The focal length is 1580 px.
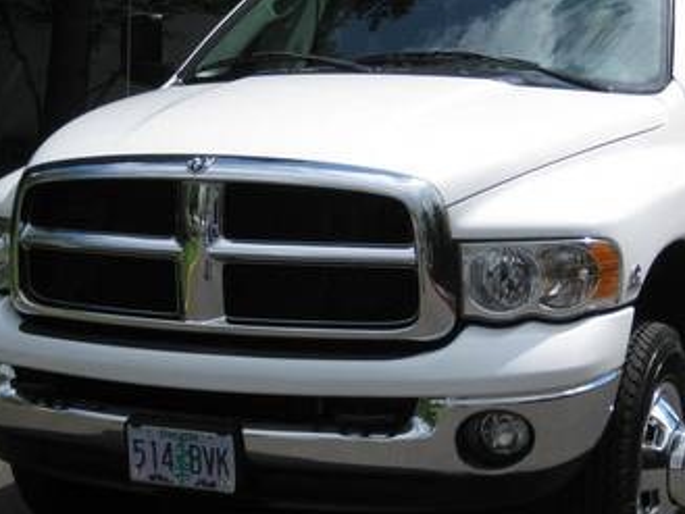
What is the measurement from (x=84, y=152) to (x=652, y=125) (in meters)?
1.72

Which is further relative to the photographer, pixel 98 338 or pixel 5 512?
pixel 5 512

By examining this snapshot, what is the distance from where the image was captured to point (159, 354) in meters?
4.19

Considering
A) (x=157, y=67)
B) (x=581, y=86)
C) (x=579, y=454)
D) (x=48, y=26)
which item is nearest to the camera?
(x=579, y=454)

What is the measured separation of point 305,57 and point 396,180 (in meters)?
1.52

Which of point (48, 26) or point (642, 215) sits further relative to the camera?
point (48, 26)

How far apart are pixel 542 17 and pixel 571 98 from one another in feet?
2.08

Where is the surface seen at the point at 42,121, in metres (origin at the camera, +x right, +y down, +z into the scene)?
(-2.76, -1.24, 14.88)

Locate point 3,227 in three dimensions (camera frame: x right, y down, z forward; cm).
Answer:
(-98, -8, 467)

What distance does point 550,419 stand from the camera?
3.98 m

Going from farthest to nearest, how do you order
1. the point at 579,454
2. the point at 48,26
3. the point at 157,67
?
the point at 48,26 → the point at 157,67 → the point at 579,454

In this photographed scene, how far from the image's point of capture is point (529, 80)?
16.3 feet

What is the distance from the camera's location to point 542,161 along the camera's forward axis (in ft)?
14.3

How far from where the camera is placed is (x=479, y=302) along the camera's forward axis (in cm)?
403

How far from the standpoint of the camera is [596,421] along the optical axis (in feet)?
13.5

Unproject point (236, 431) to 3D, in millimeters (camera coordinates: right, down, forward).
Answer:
(-271, 448, 4077)

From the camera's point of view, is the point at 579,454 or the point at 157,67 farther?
the point at 157,67

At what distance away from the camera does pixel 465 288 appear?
403 centimetres

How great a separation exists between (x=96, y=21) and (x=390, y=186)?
43.9 ft

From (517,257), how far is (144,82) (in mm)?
2624

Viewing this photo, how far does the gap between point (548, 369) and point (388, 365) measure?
1.33 ft

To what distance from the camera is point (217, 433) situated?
410 centimetres

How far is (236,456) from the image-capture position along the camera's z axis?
4.09 meters
